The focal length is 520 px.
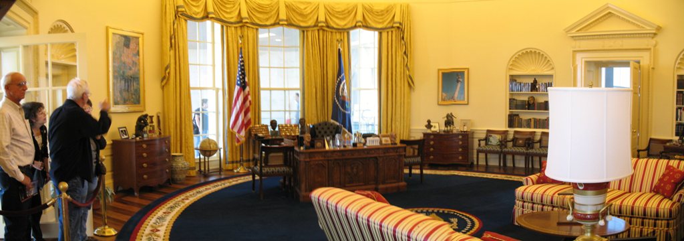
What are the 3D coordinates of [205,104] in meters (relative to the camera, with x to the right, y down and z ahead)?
(-2.53, -0.29, 9.63)

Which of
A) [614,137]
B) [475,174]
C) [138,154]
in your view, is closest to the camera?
[614,137]

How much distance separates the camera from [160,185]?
794 cm

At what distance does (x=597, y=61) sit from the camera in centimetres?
952

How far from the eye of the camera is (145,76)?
27.4 feet

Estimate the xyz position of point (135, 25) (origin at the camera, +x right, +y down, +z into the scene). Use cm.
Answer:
(-323, -149, 811)

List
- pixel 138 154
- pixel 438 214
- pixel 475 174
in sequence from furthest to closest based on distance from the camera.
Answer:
1. pixel 475 174
2. pixel 138 154
3. pixel 438 214

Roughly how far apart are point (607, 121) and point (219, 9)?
8053mm

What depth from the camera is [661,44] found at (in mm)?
8680

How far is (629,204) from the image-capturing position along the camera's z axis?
16.2 feet

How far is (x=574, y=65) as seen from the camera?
9.38 m

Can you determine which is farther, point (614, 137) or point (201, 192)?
point (201, 192)

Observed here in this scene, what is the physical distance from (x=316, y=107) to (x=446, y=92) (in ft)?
8.62

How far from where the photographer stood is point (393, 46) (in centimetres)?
1044

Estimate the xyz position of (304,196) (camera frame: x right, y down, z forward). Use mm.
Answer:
(-496, 1015, 6953)

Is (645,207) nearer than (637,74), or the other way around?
(645,207)

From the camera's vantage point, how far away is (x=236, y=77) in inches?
369

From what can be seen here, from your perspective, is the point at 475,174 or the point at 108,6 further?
the point at 475,174

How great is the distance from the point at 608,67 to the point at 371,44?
15.2 ft

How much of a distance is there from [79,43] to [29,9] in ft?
4.07

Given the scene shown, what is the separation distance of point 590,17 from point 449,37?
257 centimetres

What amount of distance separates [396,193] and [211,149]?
3.43 metres

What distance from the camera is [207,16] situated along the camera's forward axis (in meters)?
9.17
